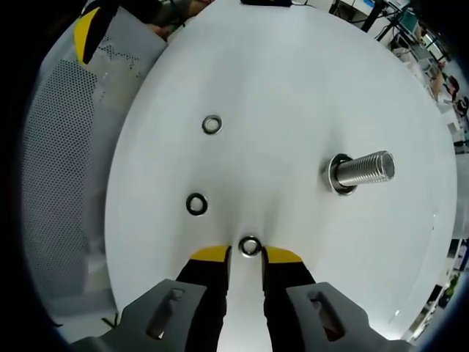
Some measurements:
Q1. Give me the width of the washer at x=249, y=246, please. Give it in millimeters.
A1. 18

